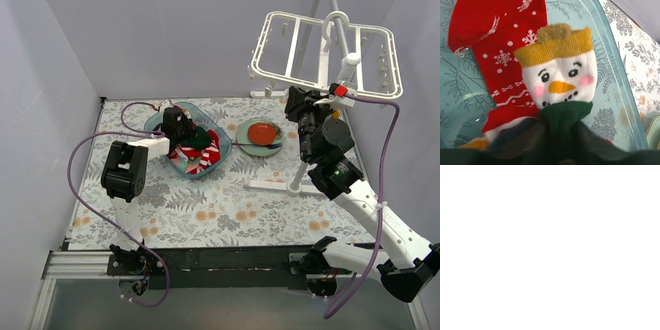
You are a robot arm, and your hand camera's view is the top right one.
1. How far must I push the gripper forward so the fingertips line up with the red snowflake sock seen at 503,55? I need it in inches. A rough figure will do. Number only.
2
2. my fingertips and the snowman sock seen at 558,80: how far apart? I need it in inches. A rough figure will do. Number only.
2
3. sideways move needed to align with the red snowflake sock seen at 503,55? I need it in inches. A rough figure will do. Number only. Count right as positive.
-2
